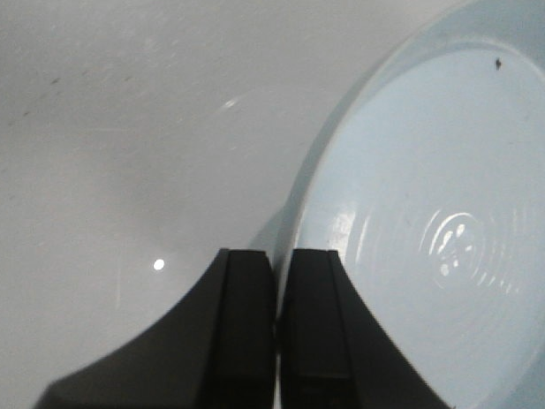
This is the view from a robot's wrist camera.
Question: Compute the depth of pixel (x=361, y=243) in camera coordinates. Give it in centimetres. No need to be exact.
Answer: About 15 cm.

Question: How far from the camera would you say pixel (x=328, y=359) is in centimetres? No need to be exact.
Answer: Looks like 8 cm.

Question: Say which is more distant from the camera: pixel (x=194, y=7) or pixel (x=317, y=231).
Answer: Pixel (x=194, y=7) sits farther back.

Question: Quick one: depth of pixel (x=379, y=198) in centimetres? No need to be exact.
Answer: About 15 cm.

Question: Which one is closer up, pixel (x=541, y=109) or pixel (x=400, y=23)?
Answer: Going with pixel (x=541, y=109).

